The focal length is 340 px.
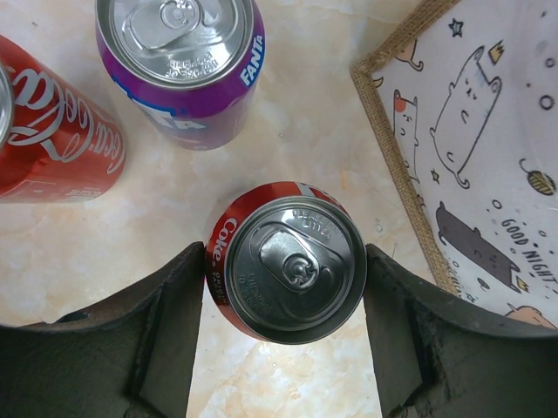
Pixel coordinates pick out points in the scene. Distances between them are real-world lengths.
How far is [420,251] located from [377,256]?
0.155 meters

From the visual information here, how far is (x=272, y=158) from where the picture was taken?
0.241 metres

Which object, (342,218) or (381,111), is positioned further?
(381,111)

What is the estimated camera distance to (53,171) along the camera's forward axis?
138mm

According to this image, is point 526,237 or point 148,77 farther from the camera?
point 526,237

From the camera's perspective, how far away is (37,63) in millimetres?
130

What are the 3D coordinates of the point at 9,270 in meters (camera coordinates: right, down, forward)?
(-0.176, 0.039, 0.216)

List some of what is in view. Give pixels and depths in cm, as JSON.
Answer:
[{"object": "upright red can", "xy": [289, 279], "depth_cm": 12.3}]

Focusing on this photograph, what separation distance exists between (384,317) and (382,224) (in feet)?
0.513

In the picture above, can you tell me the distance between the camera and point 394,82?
0.743ft

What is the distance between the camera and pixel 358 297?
13.0cm

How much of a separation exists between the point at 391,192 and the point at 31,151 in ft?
0.716

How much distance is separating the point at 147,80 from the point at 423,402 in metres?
0.128

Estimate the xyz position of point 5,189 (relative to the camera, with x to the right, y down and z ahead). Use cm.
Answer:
(-10.2, -0.7, 12.4)

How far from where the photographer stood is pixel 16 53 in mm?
120

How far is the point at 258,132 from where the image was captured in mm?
239

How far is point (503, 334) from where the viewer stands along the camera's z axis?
49 millimetres
